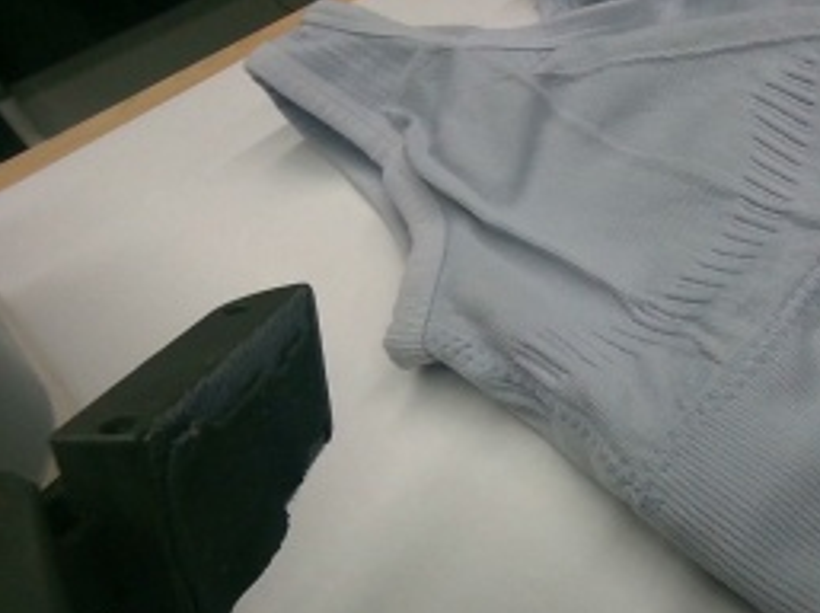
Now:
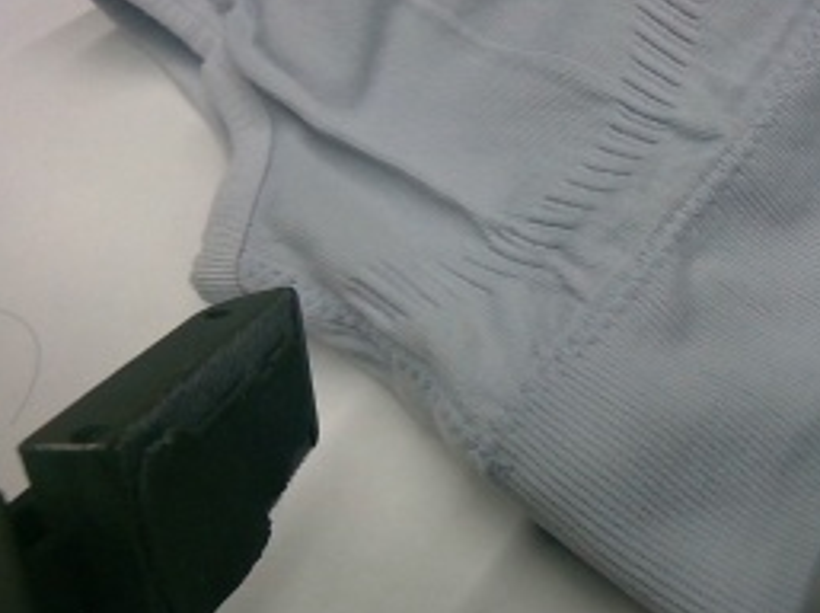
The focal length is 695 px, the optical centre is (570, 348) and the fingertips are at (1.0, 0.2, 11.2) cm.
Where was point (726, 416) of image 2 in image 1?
out of view
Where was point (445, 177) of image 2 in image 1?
[593, 260]
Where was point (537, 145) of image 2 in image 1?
[671, 233]
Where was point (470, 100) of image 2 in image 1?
[611, 196]
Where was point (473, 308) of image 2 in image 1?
[623, 369]
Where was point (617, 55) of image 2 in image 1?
[739, 157]
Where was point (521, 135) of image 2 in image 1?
[657, 225]
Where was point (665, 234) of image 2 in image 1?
[788, 308]
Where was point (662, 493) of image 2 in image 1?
[794, 526]
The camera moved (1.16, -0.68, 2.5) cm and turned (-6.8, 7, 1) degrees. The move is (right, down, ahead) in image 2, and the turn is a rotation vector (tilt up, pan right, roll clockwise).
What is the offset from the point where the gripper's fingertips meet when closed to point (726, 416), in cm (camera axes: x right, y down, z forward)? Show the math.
Same point in image 1: out of view, so can't triangulate
Depth by eye ≈ 12.9 cm
Right of the camera = (x - centre x) × depth / focal length = (726 - 570) × 12.9 / 695 = 2.9 cm
Down from the camera = (y - centre y) × depth / focal length = (416 - 348) × 12.9 / 695 = 1.3 cm
Offset = (right, down, depth) - fingertips = (2.9, 1.3, 12.9) - (1.0, 0.2, 11.2) = (1.9, 1.1, 1.7) cm
Would the fingertips close on that exact spot? maybe
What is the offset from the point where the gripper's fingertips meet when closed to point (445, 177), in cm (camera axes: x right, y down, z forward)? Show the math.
Same point in image 1: (593, 260)
Lens distortion: small
Corrected for the turn = (593, 260) rotated by (6.8, -7, -1) degrees = (505, 174)
Parallax in x = 505 - 445 = 60 px
Pixels from centre = 505 - 570 = -65 px
Depth = (focal length × move right - pixels from centre × move ahead) / parallax = (695 × 1.16 - (-65) × 2.5) / 60 = (806.2 - (-162.5)) / 60 = 968.7 / 60 = 16.1 cm
Right of the camera = (x - centre x) × depth / focal length = (445 - 570) × 16.1 / 695 = -2.9 cm
Down from the camera = (y - centre y) × depth / focal length = (177 - 348) × 16.1 / 695 = -4.0 cm
Offset = (right, down, depth) - fingertips = (-2.9, -4.0, 16.1) - (1.0, 0.2, 11.2) = (-3.9, -4.2, 4.9) cm
Would the fingertips close on that exact spot? no
